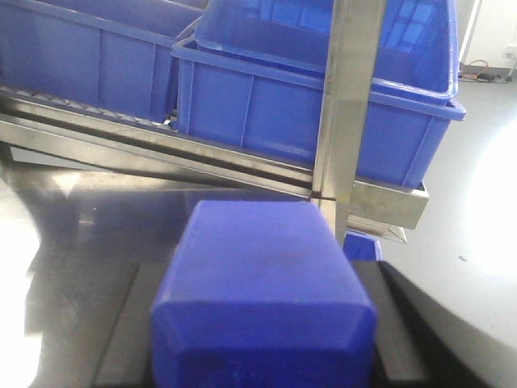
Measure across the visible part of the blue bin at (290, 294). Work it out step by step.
Real size ≈ 3.9 cm
Edge pixels: (157, 294), (366, 294)
Size in pixels = 366 − 157 = 209 px
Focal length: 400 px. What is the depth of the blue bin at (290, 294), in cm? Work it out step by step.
Distance = focal length × real size ÷ size in pixels = 400 × 3.9 ÷ 209 = 7.5 cm
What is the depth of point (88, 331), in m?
0.086
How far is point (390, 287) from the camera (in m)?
0.099
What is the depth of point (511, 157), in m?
2.608
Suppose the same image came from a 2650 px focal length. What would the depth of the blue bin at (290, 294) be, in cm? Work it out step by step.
Distance = focal length × real size ÷ size in pixels = 2650 × 3.9 ÷ 209 = 49.4 cm
